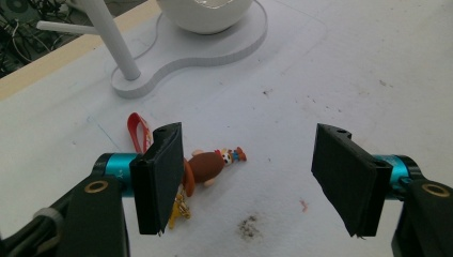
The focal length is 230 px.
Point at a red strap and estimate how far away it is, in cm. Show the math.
Pixel: (138, 129)
Endpoints: (131, 135), (149, 129)
Size in pixels = sqrt((149 - 131)^2 + (135 - 129)^2) = 19 px
Real size: about 2.0 cm
Distance = focal length * real size / size in pixels = 230 * 2.0 / 19 = 24.2 cm
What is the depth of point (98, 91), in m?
0.301
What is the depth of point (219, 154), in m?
0.229
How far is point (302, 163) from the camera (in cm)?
23.6
